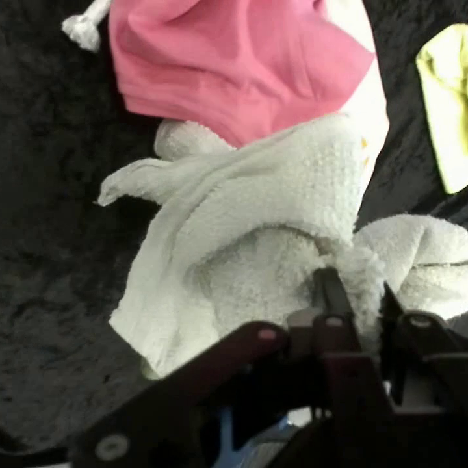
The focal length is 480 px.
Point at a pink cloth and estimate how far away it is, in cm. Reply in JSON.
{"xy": [246, 67], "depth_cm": 29.9}
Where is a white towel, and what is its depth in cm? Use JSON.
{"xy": [251, 226], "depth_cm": 17.3}
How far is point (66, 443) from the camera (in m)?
0.430
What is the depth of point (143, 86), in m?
0.315
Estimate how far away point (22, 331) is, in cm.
38.7
